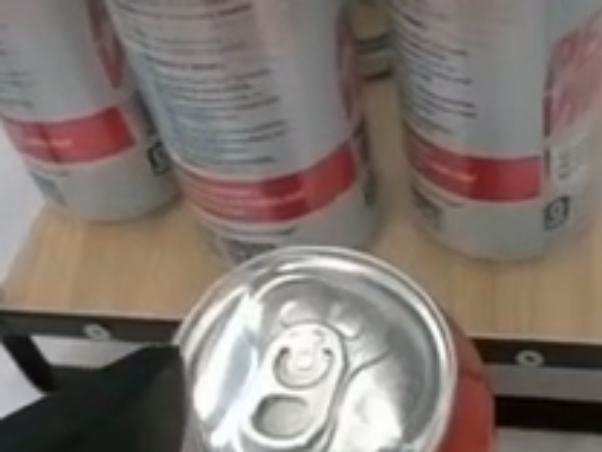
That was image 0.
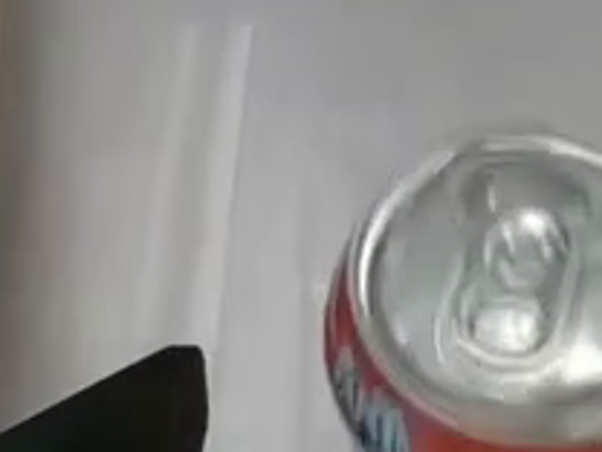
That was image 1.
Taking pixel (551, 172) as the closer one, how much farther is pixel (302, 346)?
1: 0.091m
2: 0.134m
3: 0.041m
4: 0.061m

2

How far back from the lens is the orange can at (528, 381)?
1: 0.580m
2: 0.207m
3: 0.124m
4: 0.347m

3

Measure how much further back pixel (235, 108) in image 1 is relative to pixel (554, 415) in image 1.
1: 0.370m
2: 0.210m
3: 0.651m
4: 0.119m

2

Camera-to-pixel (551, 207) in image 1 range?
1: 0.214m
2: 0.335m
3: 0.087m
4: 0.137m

4

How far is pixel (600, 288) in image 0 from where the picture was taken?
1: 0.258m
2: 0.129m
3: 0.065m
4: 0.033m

1

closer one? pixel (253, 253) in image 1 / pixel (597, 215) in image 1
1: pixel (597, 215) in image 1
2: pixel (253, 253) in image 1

1

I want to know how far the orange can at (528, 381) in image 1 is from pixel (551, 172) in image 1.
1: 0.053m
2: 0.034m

2

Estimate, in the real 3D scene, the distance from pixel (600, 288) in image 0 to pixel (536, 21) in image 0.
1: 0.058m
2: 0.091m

2

